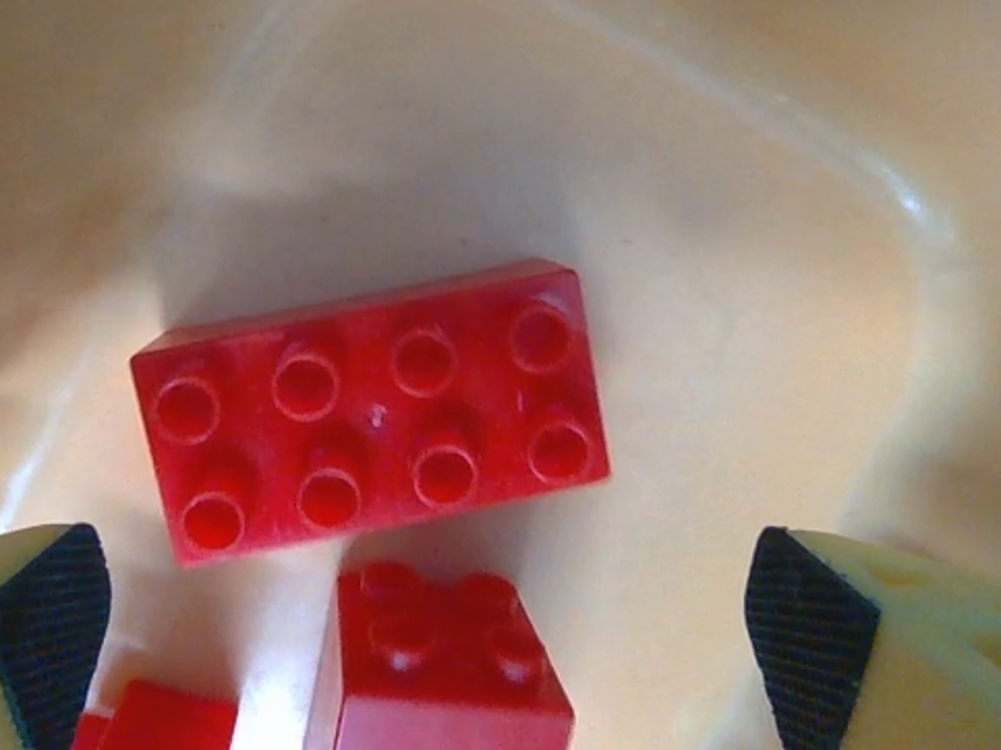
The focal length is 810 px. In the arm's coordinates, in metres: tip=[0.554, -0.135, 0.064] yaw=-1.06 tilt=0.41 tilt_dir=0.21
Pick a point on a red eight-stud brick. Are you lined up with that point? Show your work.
Red eight-stud brick: pixel (372, 411)
Where the gripper would land: (411, 515)
Gap right in the picture ≈ -0.006 m
Gap up in the picture ≈ 0.014 m
Picture right, in the arm's axes = (cos(yaw), sin(yaw)) = (cos(-1.06), sin(-1.06)) = (0.489, -0.872)
Picture up, in the arm's axes = (-sin(yaw), cos(yaw)) = (0.872, 0.489)
Move = gap right × picture right + gap up × picture up = -0.006 × (0.489, -0.872) + 0.014 × (0.872, 0.489) = (0.009, 0.012) m
Target = tip + move = (0.554, -0.135) + (0.009, 0.012) = (0.563, -0.123) m
Distance to move = √(0.009² + 0.012²) = 0.015 m
Lined up (within 0.02 m)? 0.015 < 0.02, so yes
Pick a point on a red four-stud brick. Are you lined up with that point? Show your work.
Red four-stud brick: pixel (438, 674)
Where the gripper would land: (411, 515)
Gap right in the picture ≈ 0.002 m
Gap up in the picture ≈ -0.021 m
Picture right, in the arm's axes = (cos(yaw), sin(yaw)) = (cos(-1.06), sin(-1.06)) = (0.489, -0.872)
Picture up, in the arm's axes = (-sin(yaw), cos(yaw)) = (0.872, 0.489)
Move = gap right × picture right + gap up × picture up = 0.002 × (0.489, -0.872) + (-0.021) × (0.872, 0.489) = (-0.017, -0.012) m
Target = tip + move = (0.554, -0.135) + (-0.017, -0.012) = (0.537, -0.147) m
Distance to move = √((-0.017)² + (-0.012)²) = 0.021 m
Lined up (within 0.02 m)? 0.021 ≥ 0.02, so no
